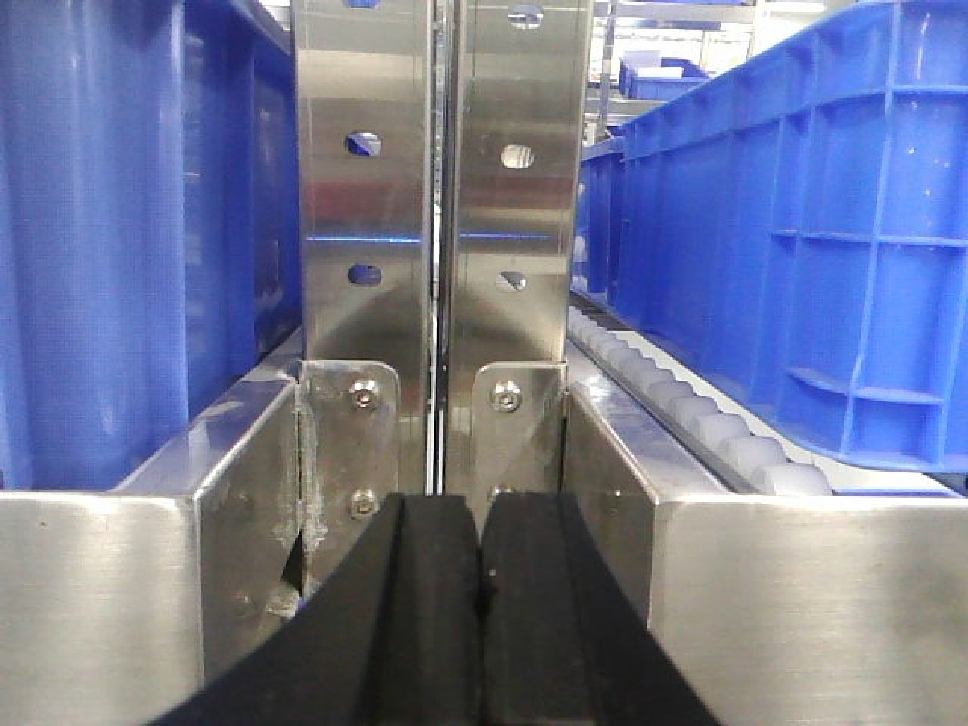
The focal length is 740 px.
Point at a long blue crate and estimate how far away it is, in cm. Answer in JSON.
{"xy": [800, 226], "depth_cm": 30.3}
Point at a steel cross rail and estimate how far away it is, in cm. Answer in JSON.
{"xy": [105, 604], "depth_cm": 17.9}
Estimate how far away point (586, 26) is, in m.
0.265
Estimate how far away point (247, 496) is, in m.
0.226
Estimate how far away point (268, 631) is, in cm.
29.1
